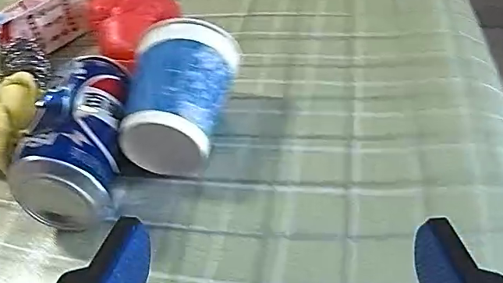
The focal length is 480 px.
Operator: If the blue-and-white paper cup seen at 186,58 is dragged toward the can seen at 61,174, which side of the blue-and-white paper cup seen at 186,58 trails, left or right?
[a] right [b] left
Robot: [a] right
Operator: A person stands opposite the camera, facing it. Is 'reach right from the can seen at 61,174' the right advice for getting the blue-and-white paper cup seen at 186,58?
[a] no [b] yes
Robot: [a] no
Operator: If you scatter-plot the objects' pixel coordinates on matplotlib's default y-up axes without inverting them, which of the blue-and-white paper cup seen at 186,58 or the can seen at 61,174 is plotted lower?
[a] the can [b] the blue-and-white paper cup
Robot: [b] the blue-and-white paper cup
Operator: If a waterline drawn on the image rose steadily from its bottom edge, which of the blue-and-white paper cup seen at 186,58 or the can seen at 61,174 would it reach last?
[a] the blue-and-white paper cup [b] the can
Robot: [a] the blue-and-white paper cup
